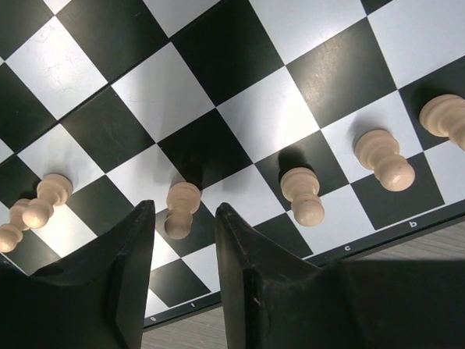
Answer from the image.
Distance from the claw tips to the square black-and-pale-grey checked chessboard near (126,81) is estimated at 5.8 cm.
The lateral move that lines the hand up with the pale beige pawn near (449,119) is 9.6 cm right.
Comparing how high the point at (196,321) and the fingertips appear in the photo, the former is lower.
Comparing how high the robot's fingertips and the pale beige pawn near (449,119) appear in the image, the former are lower.
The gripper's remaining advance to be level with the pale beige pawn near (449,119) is 0.7 cm.
